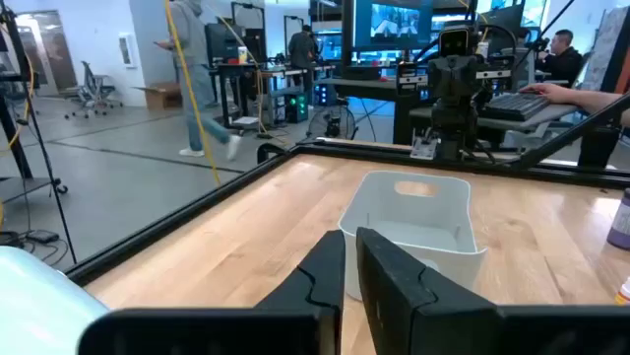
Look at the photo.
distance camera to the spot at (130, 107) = 20 ft.
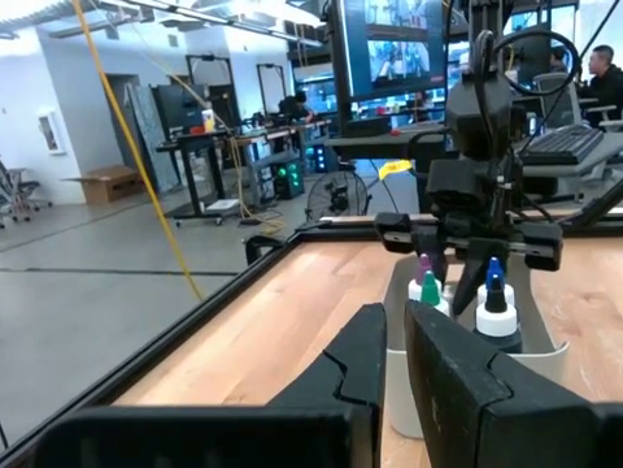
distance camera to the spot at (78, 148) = 20 ft.
